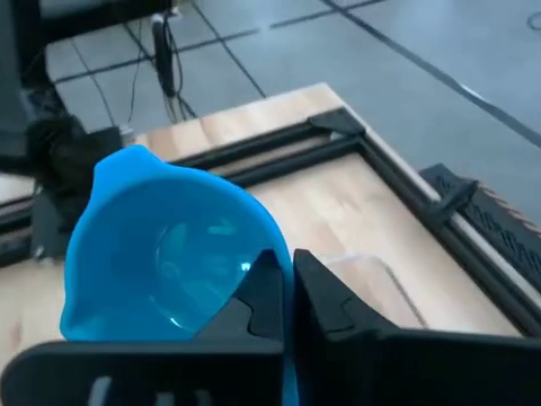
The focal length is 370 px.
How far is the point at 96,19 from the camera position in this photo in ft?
2.194

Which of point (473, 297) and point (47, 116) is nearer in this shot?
point (47, 116)

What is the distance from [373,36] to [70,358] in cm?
306.0

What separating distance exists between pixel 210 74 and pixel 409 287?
7.643 ft

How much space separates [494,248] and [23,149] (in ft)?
1.512

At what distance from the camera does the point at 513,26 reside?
271.7cm

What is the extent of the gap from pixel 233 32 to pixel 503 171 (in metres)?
2.168

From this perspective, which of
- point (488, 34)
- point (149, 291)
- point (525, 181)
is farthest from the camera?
point (488, 34)

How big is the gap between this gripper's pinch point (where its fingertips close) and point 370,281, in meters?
0.296

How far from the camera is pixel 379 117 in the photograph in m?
2.080

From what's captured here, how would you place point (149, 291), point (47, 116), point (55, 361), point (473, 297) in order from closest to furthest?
point (55, 361) < point (149, 291) < point (47, 116) < point (473, 297)

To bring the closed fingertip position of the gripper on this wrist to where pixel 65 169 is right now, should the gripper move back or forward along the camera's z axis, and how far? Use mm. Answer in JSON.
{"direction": "forward", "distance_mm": 237}

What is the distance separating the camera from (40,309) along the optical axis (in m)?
0.369

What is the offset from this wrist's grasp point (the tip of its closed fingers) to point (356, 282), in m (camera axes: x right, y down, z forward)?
(0.086, 0.062, 0.273)

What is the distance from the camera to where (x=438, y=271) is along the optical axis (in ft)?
1.272

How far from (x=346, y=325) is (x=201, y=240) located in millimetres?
72

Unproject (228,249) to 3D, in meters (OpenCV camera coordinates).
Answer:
(-0.015, 0.016, 0.124)

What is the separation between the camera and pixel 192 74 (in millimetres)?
2446

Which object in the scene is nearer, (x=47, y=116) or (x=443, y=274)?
(x=47, y=116)

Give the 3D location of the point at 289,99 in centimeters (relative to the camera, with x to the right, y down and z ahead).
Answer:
(2.9, -17.1, 61.1)

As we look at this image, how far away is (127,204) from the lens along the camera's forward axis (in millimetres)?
111

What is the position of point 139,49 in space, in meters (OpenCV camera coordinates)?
(-0.968, -1.132, 2.616)

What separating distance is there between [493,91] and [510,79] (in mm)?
186

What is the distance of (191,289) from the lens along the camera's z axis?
0.416 feet

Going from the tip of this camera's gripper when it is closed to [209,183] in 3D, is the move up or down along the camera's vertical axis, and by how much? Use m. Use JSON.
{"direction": "up", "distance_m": 0.025}

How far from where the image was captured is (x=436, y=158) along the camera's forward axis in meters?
1.849
